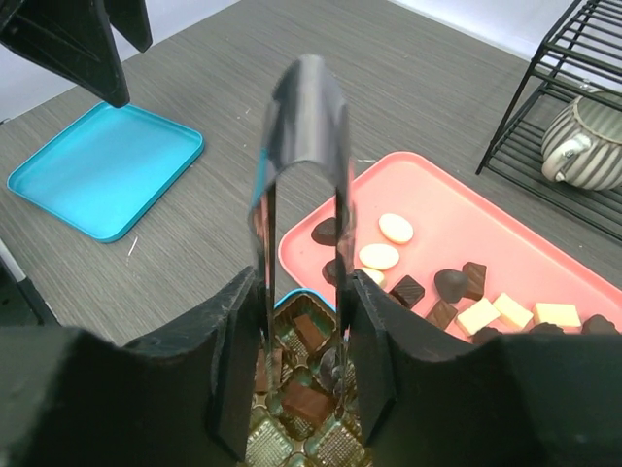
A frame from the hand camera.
[request] Looking at this photo, what's the depth of the spot at x=46, y=185? Use inches. Just the number.
[reply] 18.5
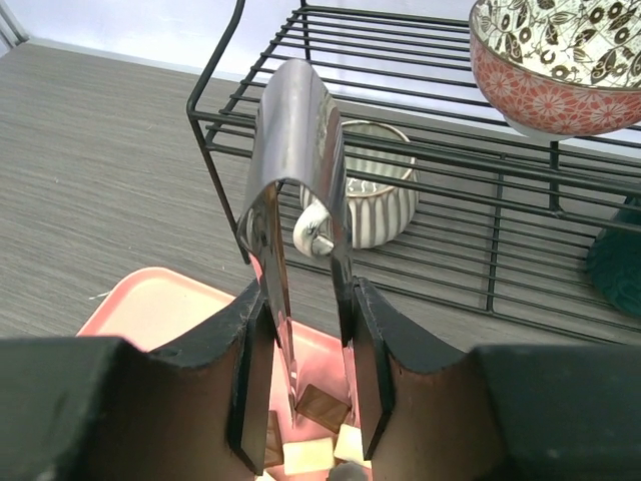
[request] Looking at this photo, what's the depth of the spot at x=88, y=142? Use inches. Just the number.
[reply] 18.6
